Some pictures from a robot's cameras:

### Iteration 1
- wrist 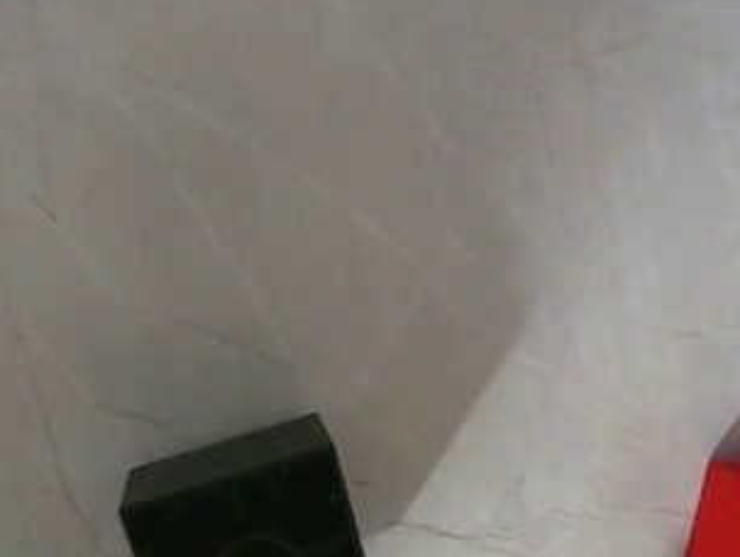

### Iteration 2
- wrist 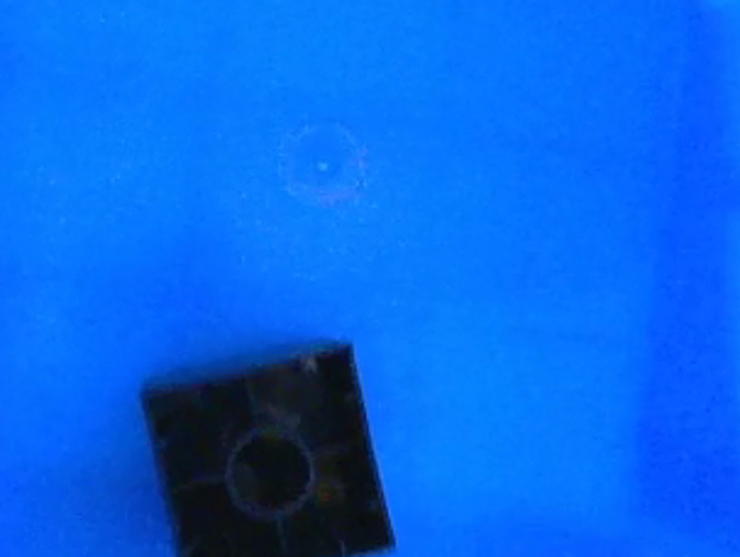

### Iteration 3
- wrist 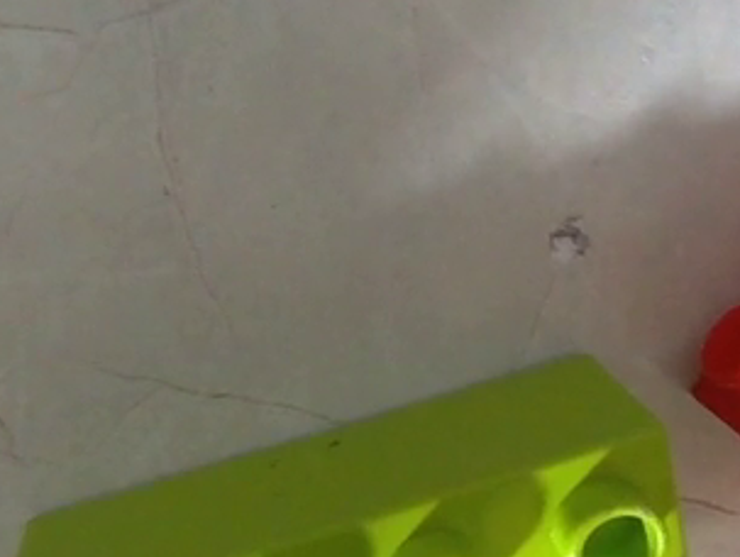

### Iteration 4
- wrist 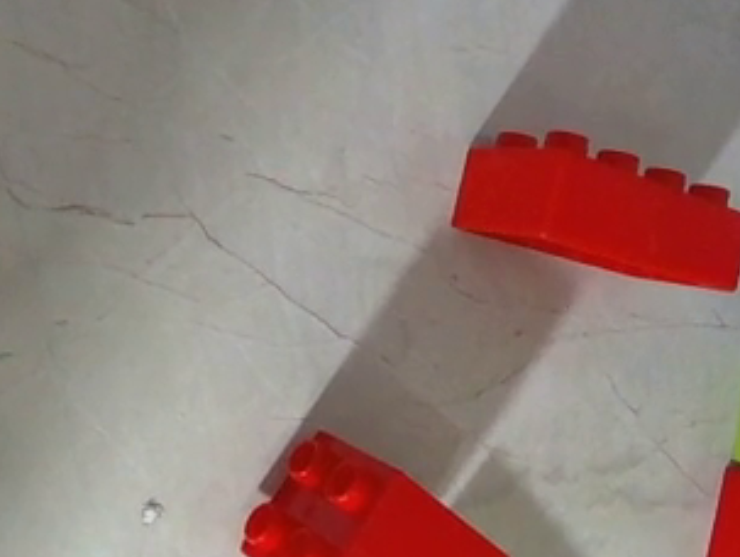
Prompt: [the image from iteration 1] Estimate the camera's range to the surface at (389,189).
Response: 15.7 centimeters

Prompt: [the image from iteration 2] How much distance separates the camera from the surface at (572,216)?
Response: 17.5 centimeters

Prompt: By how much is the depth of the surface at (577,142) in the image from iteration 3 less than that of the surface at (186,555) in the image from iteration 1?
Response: 3.5 centimeters

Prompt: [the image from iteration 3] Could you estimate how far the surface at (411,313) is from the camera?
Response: 10.2 centimeters

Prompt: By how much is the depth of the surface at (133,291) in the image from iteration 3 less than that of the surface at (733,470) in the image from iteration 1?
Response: 7.0 centimeters

